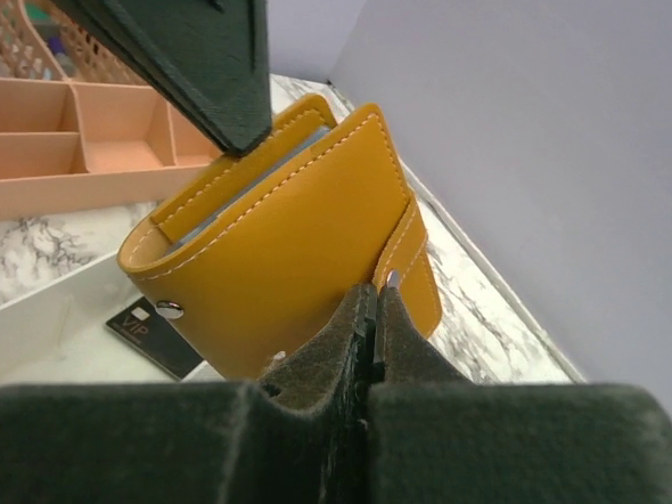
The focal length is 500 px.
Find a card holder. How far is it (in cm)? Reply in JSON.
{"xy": [246, 267], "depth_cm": 12.3}
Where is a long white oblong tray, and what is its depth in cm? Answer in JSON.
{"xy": [42, 341], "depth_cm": 31.5}
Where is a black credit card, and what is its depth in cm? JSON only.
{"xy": [139, 326], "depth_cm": 37.3}
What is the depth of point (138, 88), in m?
0.447
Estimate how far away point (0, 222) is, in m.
0.382
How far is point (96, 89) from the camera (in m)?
0.418
